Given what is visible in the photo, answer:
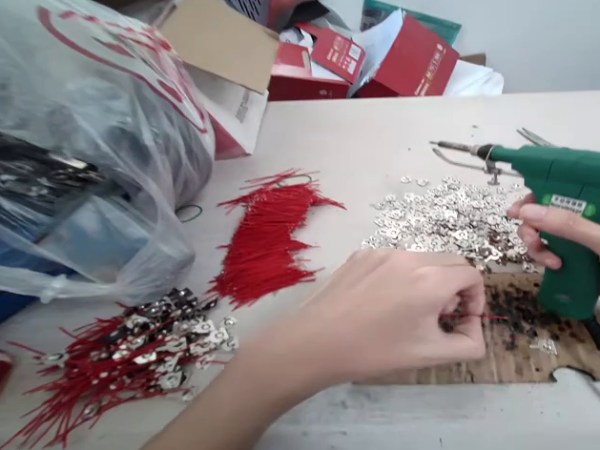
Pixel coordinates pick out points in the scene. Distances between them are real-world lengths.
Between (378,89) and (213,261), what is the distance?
1.126 m

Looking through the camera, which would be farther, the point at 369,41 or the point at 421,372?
the point at 369,41

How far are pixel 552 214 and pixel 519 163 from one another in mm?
65

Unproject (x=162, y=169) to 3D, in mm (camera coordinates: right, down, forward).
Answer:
(-92, -56, 276)

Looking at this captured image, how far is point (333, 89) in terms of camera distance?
2.794 ft

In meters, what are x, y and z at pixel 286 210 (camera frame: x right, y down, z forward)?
(-0.011, -0.022, 0.360)

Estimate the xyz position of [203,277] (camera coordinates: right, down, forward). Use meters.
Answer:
(-0.084, 0.066, 0.358)

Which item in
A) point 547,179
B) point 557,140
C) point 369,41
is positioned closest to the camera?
point 547,179

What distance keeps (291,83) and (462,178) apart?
0.663m

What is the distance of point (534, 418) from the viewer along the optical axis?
0.177m

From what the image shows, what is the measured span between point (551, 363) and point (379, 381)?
0.426ft

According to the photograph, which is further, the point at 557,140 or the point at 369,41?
the point at 369,41

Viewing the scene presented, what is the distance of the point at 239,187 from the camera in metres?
0.438

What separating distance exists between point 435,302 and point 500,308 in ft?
0.406

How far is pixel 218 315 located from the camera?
0.324m

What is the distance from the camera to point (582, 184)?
143mm

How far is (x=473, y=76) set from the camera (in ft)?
2.817

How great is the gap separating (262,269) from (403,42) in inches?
36.96

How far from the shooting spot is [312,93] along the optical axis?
856 millimetres

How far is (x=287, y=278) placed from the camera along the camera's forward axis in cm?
32.1

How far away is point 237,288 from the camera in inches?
13.07

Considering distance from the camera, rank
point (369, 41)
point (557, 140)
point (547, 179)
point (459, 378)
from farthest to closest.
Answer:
point (369, 41)
point (557, 140)
point (459, 378)
point (547, 179)
